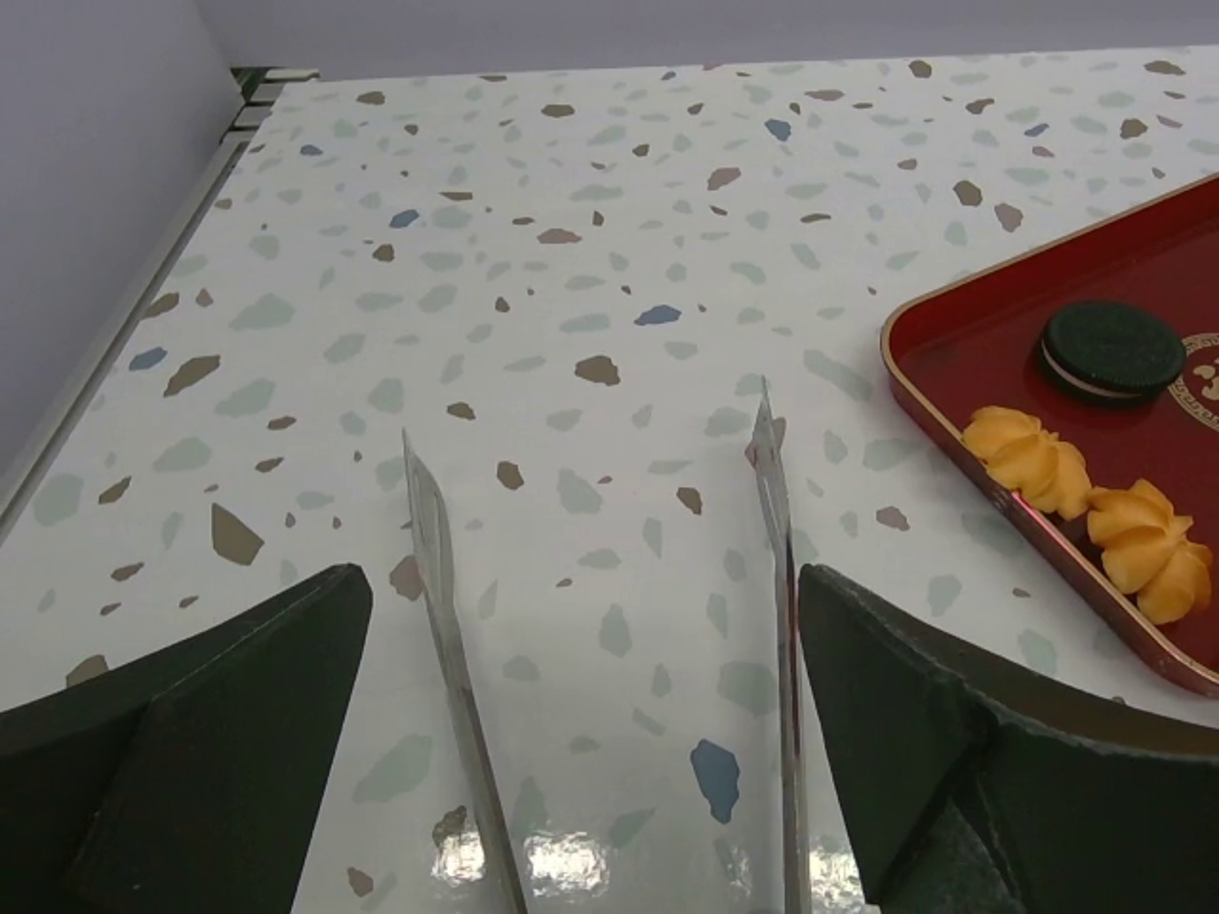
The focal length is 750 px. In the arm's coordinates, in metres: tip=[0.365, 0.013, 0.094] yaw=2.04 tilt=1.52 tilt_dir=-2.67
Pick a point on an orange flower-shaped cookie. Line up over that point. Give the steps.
Orange flower-shaped cookie: at (1025, 457)
Going straight down, the gripper lands at: (616, 727)
Gap right in the image ≈ 0.128 m
Gap up in the image ≈ 0.067 m
Image right, in the arm's axes = (cos(yaw), sin(yaw)) = (cos(2.04), sin(2.04)) = (-0.452, 0.892)
Image up, in the arm's axes = (-sin(yaw), cos(yaw)) = (-0.892, -0.452)
Move = gap right · image right + gap up · image up = 0.128 · (-0.452, 0.892) + 0.067 · (-0.892, -0.452) = (-0.118, 0.084) m
New position = tip + move = (0.365, 0.013) + (-0.118, 0.084) = (0.247, 0.097) m
Length of the move = √((-0.118)² + 0.084²) = 0.145 m
Lined up to begin with (within 0.02 m)? 0.145 ≥ 0.02, so no
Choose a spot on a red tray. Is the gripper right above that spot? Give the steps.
Red tray: at (959, 347)
Going straight down, the gripper lands at: (616, 727)
Gap right in the image ≈ 0.135 m
Gap up in the image ≈ 0.141 m
Image right, in the arm's axes = (cos(yaw), sin(yaw)) = (cos(2.04), sin(2.04)) = (-0.452, 0.892)
Image up, in the arm's axes = (-sin(yaw), cos(yaw)) = (-0.892, -0.452)
Move = gap right · image right + gap up · image up = 0.135 · (-0.452, 0.892) + 0.141 · (-0.892, -0.452) = (-0.187, 0.057) m
New position = tip + move = (0.365, 0.013) + (-0.187, 0.057) = (0.178, 0.070) m
Length of the move = √((-0.187)² + 0.057²) = 0.195 m
Lined up (within 0.02 m)? 0.195 ≥ 0.02, so no
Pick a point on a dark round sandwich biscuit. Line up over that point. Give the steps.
Dark round sandwich biscuit: at (1111, 351)
Going straight down, the gripper lands at: (616, 727)
Gap right in the image ≈ 0.180 m
Gap up in the image ≈ 0.122 m
Image right, in the arm's axes = (cos(yaw), sin(yaw)) = (cos(2.04), sin(2.04)) = (-0.452, 0.892)
Image up, in the arm's axes = (-sin(yaw), cos(yaw)) = (-0.892, -0.452)
Move = gap right · image right + gap up · image up = 0.180 · (-0.452, 0.892) + 0.122 · (-0.892, -0.452) = (-0.190, 0.105) m
New position = tip + move = (0.365, 0.013) + (-0.190, 0.105) = (0.175, 0.118) m
Length of the move = √((-0.190)² + 0.105²) = 0.217 m
Lined up to begin with (within 0.02 m)? 0.217 ≥ 0.02, so no
